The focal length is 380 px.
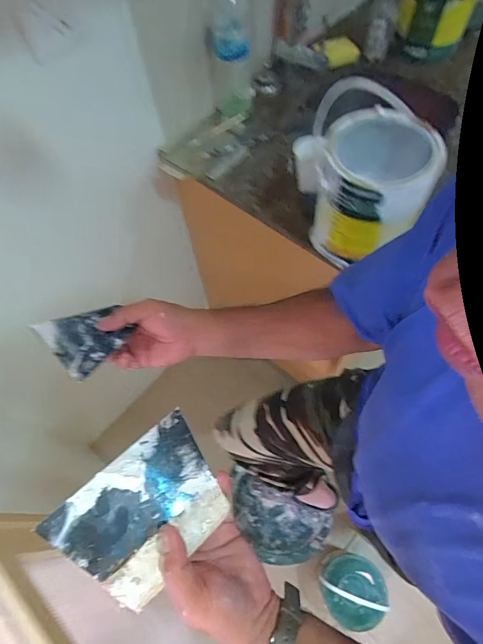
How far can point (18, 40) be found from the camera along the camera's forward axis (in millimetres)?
591

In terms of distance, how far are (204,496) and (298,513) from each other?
0.787m

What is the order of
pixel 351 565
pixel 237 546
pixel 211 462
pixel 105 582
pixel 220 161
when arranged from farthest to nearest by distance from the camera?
1. pixel 211 462
2. pixel 351 565
3. pixel 220 161
4. pixel 237 546
5. pixel 105 582

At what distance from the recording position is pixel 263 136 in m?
0.890

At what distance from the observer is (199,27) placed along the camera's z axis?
81.9 centimetres

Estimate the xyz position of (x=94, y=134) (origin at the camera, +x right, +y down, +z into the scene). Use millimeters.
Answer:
(-338, -432, 867)

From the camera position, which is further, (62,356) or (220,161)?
(220,161)

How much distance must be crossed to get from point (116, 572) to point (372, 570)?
997 millimetres

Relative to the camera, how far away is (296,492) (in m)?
0.841

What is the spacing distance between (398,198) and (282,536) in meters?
0.878

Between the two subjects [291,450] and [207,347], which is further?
[291,450]

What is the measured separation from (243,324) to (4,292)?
2.254 feet

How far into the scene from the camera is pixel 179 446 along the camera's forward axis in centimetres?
34.8

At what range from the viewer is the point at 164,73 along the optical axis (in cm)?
83.5

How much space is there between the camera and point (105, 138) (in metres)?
0.895

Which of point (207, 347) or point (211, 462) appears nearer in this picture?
point (207, 347)

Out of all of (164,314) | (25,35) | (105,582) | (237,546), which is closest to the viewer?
(105,582)

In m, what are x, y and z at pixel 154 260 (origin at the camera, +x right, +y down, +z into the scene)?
(-0.235, -0.167, 1.020)

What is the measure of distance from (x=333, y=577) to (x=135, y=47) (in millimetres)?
1332

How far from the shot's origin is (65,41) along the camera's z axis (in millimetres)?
629

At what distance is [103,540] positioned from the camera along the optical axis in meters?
0.305

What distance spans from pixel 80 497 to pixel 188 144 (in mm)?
767

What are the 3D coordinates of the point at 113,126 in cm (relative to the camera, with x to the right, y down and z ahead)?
(-30.1, -46.0, 88.3)
